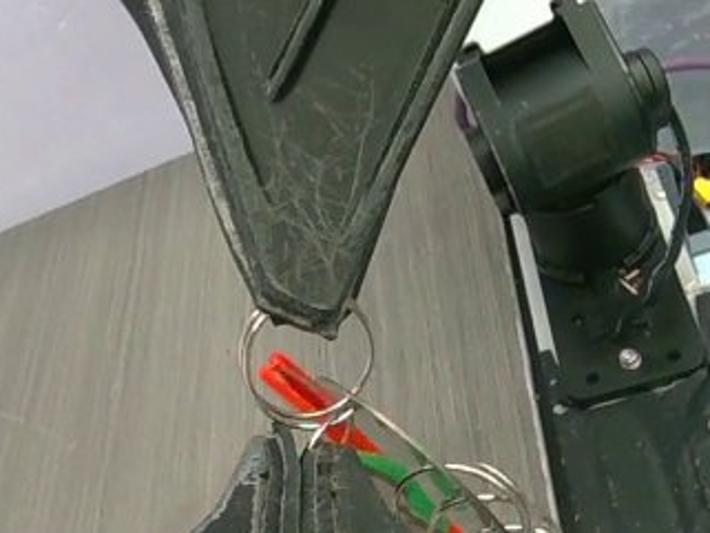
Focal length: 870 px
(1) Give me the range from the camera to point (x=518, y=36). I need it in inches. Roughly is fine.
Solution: Approx. 16 in.
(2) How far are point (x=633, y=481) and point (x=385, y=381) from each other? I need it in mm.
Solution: Approx. 156 mm.
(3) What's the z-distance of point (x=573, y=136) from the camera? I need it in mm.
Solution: Approx. 384 mm.
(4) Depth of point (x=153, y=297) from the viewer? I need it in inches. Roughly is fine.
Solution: Approx. 26 in.
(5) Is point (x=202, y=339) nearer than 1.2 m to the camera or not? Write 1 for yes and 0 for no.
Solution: 1
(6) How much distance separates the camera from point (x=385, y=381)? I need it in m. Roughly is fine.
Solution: Approx. 0.50 m.
